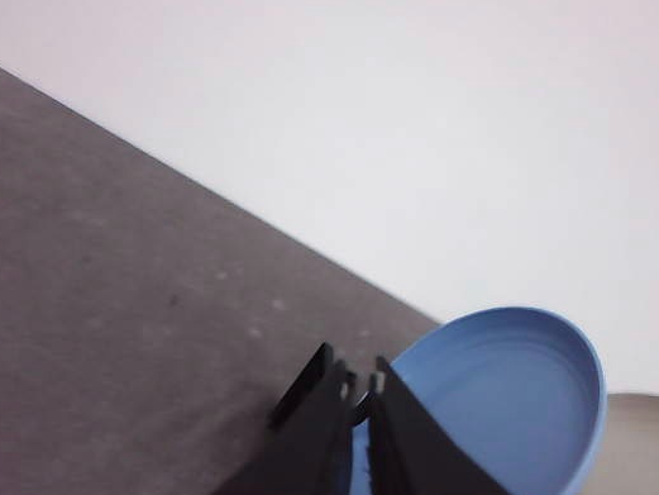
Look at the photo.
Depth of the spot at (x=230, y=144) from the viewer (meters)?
The camera is 0.739 m from the spot at (x=230, y=144).
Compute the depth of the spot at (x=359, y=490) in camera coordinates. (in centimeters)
Looks like 38.7 cm.
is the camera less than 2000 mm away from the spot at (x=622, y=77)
yep
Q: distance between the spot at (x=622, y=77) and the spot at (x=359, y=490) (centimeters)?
Roughly 59.4 cm in a straight line.
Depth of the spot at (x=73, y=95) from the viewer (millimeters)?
About 721 mm from the camera.
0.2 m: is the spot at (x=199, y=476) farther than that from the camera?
yep
